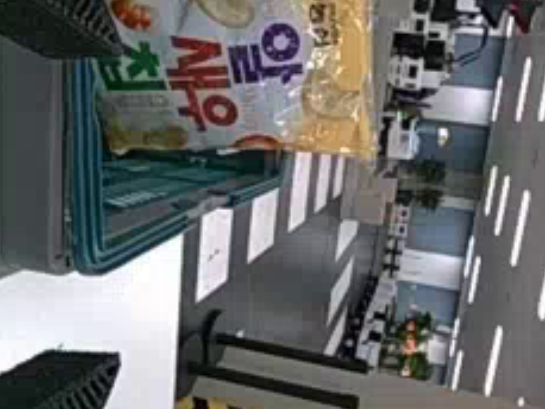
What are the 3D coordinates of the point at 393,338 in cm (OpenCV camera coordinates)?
(250.6, 276.3, 1043.0)

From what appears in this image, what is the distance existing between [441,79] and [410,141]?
145.8 cm

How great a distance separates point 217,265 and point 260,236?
0.693 metres

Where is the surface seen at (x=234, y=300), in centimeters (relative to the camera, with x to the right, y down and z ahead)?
(-22.9, 60.1, 324.6)

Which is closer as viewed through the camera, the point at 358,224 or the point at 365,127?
the point at 365,127

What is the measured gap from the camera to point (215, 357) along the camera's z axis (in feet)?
9.713

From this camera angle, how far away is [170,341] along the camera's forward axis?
2.245ft

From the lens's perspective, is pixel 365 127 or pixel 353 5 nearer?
pixel 353 5

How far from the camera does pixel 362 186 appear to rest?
713.9 cm

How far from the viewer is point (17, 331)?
0.418 meters

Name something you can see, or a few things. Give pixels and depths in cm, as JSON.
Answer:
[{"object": "yellow bag", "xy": [222, 53], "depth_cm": 37.5}]

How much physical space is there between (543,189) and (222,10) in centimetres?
760.4

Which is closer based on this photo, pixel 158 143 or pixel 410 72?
pixel 158 143

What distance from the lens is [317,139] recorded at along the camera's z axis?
16.64 inches

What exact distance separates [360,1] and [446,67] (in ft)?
32.933

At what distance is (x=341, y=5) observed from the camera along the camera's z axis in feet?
1.172

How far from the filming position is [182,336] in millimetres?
2579

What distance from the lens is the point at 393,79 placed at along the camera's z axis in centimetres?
874.0
